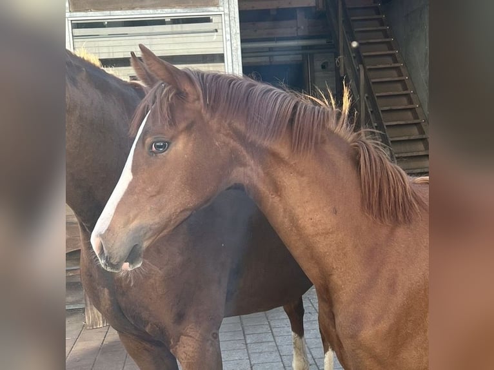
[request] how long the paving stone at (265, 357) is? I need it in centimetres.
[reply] About 18 centimetres, I think.
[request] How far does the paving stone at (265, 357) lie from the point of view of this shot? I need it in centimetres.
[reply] Roughly 335 centimetres.
